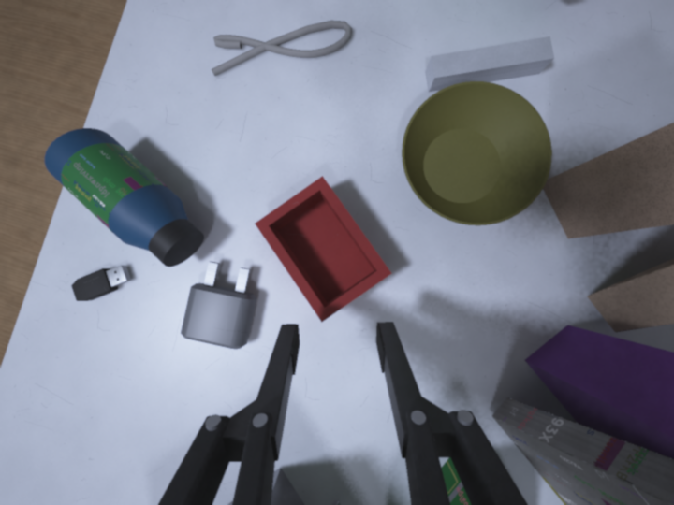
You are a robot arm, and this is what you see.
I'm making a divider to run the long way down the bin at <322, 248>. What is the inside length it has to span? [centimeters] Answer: 6
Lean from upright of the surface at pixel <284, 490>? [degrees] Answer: 0
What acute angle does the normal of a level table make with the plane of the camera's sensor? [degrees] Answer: 86
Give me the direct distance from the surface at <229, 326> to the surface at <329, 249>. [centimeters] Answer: 8
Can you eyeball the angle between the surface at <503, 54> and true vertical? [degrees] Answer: 90
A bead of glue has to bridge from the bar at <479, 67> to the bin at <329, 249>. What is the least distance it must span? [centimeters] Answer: 10
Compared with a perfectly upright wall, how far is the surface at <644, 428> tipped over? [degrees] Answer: 0
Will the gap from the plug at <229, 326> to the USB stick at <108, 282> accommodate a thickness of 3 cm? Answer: yes
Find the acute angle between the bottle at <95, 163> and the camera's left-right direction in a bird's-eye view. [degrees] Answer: 42
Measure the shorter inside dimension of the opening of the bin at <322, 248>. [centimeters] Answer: 4
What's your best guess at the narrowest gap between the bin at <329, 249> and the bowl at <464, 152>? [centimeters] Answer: 4
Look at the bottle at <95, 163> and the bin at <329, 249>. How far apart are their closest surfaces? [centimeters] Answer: 4
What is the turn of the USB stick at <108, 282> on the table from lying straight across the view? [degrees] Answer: 22
